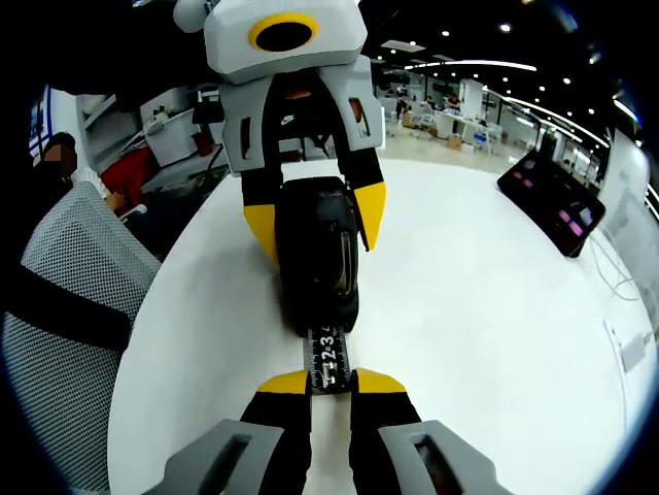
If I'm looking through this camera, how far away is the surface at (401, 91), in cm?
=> 364.3 centimeters
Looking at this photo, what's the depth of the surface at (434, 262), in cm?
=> 19.7 centimeters
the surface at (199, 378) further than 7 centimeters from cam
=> yep
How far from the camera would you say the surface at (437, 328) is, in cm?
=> 14.9 centimeters
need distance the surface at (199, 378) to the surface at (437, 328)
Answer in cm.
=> 18.6 centimeters
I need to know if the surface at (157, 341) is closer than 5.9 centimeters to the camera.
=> nope
